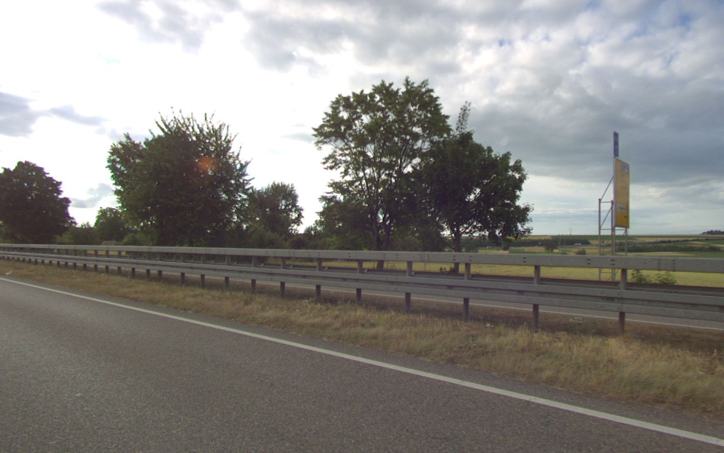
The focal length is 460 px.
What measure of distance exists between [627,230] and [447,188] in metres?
7.47

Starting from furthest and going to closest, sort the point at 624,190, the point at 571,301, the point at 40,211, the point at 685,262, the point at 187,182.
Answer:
the point at 40,211 → the point at 187,182 → the point at 624,190 → the point at 571,301 → the point at 685,262

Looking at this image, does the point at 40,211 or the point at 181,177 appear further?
the point at 40,211

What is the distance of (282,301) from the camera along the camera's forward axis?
10.8 m

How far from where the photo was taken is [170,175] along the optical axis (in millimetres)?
34078

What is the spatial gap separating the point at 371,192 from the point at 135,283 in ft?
42.9

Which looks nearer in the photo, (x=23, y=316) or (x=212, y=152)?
(x=23, y=316)

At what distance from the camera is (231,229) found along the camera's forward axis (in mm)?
35325

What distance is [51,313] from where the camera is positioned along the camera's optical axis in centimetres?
903

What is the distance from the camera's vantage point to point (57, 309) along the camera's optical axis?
31.5 ft

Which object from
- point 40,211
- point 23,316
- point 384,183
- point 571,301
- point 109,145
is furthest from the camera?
point 40,211

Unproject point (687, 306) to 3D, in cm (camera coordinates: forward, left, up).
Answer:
(620, -434, -103)

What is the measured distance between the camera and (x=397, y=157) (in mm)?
23480

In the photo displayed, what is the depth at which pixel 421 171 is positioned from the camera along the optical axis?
22795 millimetres

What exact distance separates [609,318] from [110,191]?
43.8 m

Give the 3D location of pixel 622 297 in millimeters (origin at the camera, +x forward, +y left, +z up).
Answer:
(6642, -3725, -990)

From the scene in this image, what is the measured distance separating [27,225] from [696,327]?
270 feet

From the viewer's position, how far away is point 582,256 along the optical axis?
7.15 m

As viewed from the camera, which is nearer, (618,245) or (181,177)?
(618,245)

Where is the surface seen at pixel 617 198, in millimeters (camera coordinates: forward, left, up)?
(17222, -9435, 1005)

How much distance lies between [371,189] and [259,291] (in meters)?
12.9

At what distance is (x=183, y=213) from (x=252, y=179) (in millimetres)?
5854

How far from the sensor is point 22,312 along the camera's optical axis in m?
9.25
